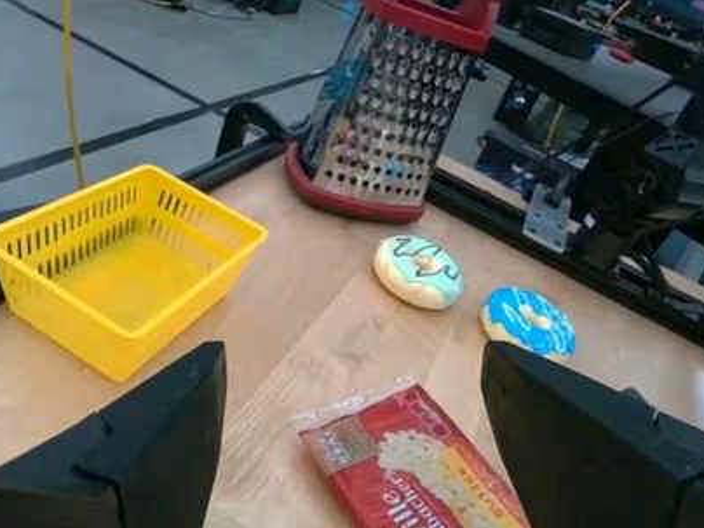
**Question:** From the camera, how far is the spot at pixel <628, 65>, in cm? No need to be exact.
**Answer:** 117 centimeters, roughly.

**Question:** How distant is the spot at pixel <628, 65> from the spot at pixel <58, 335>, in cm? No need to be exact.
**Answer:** Around 120 centimeters, point to point.

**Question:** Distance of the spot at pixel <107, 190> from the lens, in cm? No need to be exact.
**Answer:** It's about 37 centimeters away.

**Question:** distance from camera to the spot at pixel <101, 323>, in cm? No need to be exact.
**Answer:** It's about 28 centimeters away.

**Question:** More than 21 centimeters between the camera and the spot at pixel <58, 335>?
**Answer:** Yes.

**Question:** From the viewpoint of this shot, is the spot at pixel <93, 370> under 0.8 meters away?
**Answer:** Yes.

